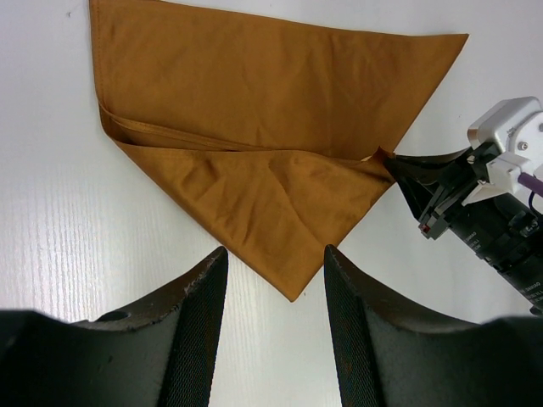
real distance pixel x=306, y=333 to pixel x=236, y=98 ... 28.0 centimeters
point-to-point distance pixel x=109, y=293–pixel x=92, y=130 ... 15.0 centimeters
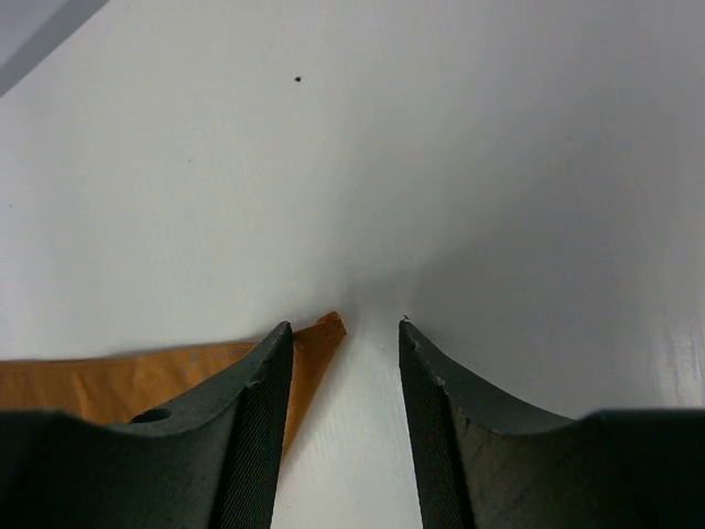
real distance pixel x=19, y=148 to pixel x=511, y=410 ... 34.3 centimeters
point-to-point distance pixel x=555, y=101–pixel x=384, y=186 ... 5.7 centimeters
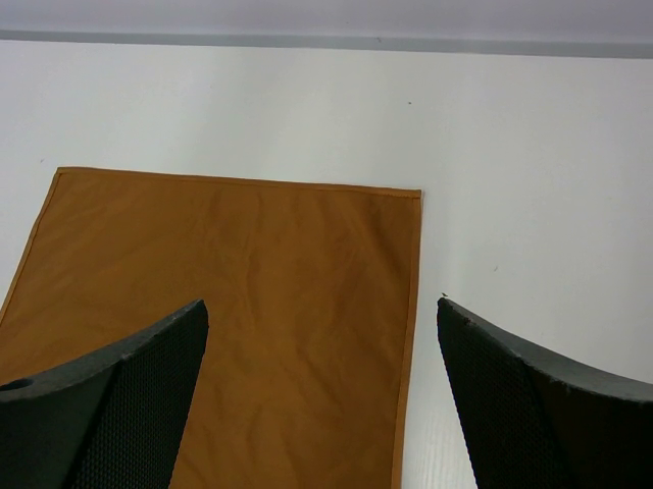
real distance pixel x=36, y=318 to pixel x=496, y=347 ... 53.8 centimeters
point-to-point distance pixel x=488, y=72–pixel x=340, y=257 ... 28.6 centimeters
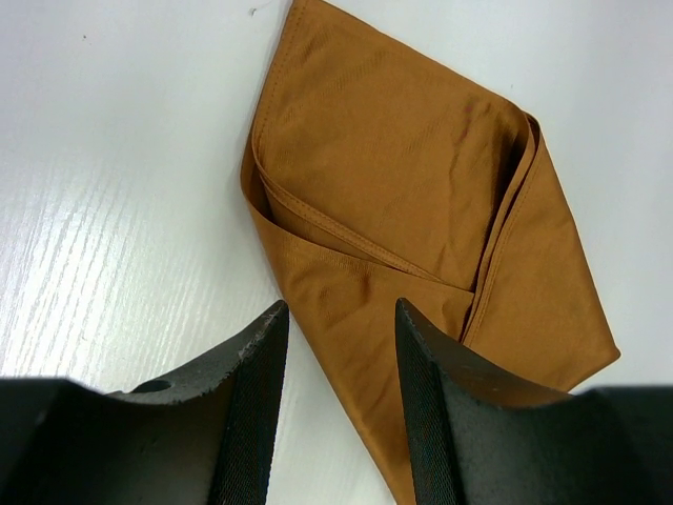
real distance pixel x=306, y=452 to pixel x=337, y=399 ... 4.0 centimeters
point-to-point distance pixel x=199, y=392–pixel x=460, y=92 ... 27.8 centimeters
